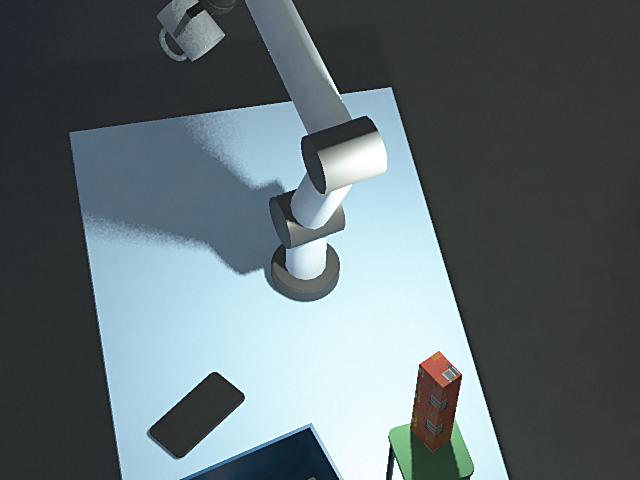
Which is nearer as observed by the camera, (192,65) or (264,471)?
(264,471)

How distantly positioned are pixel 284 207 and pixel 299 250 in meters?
0.109

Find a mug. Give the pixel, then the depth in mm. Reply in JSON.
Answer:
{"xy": [193, 34], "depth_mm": 3050}

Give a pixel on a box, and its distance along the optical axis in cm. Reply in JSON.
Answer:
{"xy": [435, 401], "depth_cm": 229.8}

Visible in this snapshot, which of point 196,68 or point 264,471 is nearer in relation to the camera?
point 264,471

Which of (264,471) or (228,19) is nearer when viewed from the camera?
(264,471)

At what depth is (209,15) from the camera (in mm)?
3082

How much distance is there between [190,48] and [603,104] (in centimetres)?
130.7

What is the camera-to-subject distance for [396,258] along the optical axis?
9.680 ft

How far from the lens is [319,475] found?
2672 mm

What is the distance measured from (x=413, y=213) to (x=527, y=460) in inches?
27.69

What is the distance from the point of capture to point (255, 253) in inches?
116.11

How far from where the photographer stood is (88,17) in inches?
161.84

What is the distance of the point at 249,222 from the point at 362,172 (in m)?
0.575

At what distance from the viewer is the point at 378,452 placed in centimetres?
272.5

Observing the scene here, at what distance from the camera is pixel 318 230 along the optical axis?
2750 millimetres

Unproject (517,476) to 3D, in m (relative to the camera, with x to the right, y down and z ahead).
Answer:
(0.405, 0.485, 3.404)

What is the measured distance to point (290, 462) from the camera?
2678 mm

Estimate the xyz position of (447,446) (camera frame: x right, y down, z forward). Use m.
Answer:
(0.185, 0.300, 2.412)
